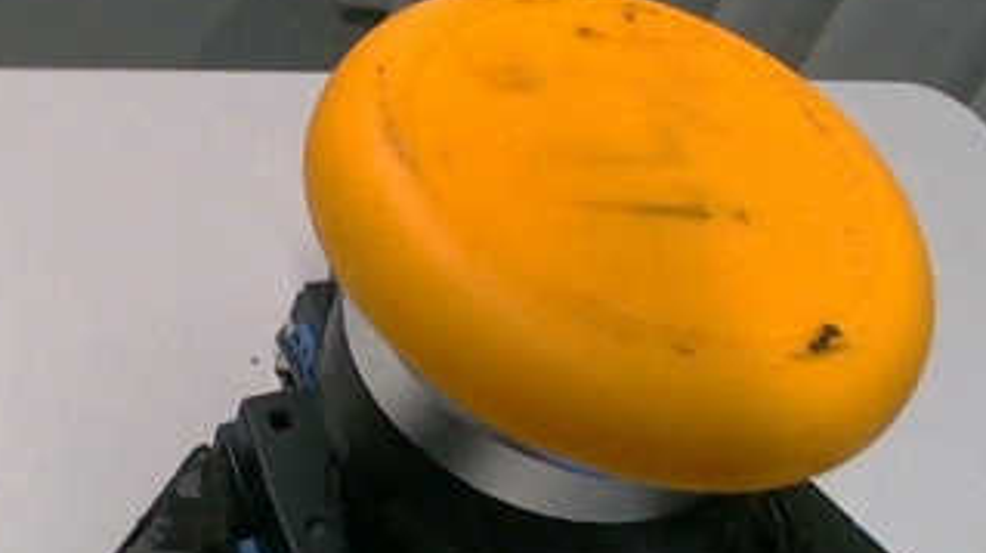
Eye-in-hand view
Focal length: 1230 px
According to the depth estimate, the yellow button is 2.7 inches from the camera.
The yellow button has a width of 1.5 inches.
